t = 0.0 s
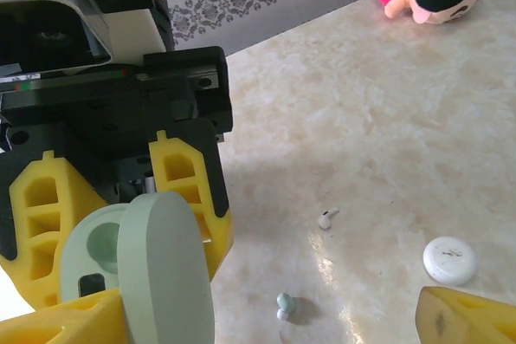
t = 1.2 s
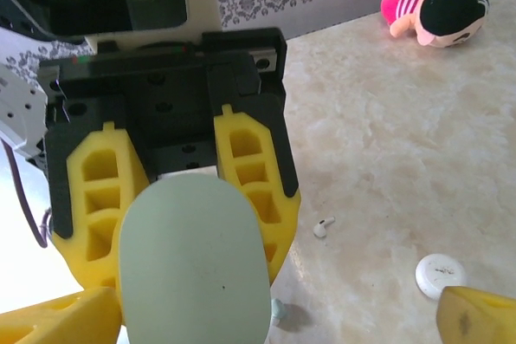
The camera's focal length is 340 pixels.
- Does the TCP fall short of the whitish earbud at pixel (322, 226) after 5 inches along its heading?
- Yes.
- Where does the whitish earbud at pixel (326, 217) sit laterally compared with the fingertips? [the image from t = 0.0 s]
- 2.4 inches to the right or so.
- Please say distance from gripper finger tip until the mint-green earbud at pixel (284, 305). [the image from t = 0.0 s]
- My estimate: 11.3 inches.
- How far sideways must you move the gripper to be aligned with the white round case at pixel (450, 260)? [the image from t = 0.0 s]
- Estimate: 6.7 inches to the right.
